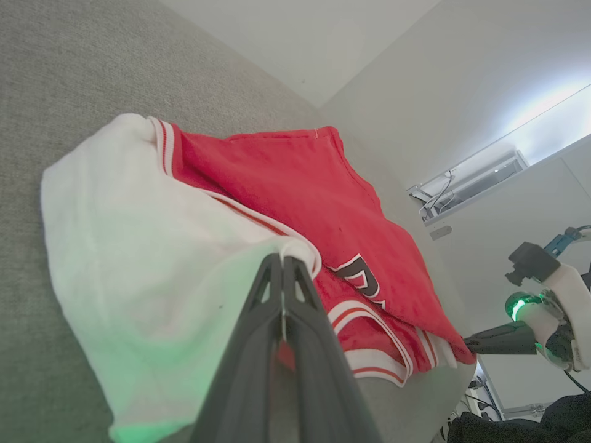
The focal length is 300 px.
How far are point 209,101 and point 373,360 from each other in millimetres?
254

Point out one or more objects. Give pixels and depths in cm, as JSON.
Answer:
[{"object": "garment", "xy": [288, 178], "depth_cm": 25.2}]

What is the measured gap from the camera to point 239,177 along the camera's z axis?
200mm

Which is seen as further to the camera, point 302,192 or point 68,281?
point 302,192

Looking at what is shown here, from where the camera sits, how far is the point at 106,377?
112mm

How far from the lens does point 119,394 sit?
11.1 cm

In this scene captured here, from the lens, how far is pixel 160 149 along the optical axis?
0.526ft

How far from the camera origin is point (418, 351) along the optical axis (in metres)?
0.302

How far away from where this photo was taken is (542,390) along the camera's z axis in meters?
1.108

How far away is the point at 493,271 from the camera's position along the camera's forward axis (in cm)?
119.5

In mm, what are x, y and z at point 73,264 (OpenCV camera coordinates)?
(-88, 17, 116)

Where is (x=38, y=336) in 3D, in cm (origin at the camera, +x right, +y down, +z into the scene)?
(-9.8, 4.4, 11.1)

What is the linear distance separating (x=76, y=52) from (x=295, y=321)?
210 millimetres

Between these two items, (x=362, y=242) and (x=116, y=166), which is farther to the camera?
(x=362, y=242)

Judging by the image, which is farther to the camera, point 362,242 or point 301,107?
point 301,107

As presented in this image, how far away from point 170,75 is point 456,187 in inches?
58.88

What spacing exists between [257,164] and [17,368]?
0.178 m

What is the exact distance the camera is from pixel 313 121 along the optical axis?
0.406m
